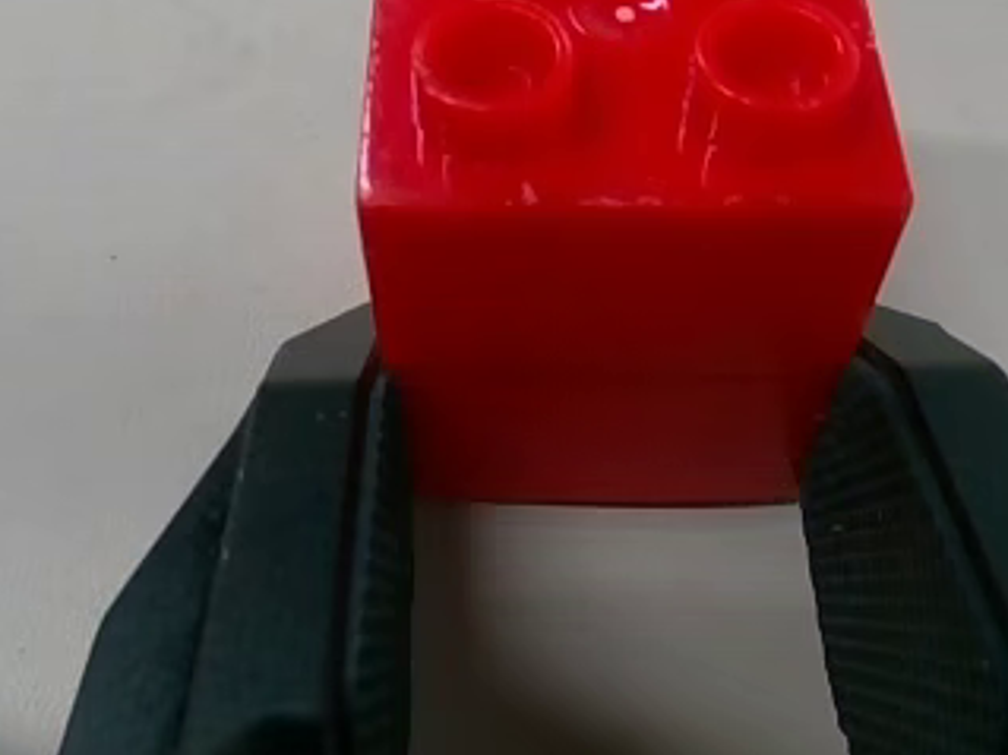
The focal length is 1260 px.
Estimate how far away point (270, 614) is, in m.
0.064
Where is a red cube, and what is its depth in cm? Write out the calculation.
Pixel: (633, 181)
Edge pixels: (361, 164), (902, 164)
Size in pixels = 902 - 361 = 541 px
True size ≈ 3.0 cm
Distance = focal length × true size / size in pixels = 1260 × 3.0 / 541 = 7.0 cm
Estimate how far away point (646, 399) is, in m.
0.082
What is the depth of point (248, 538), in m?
0.068
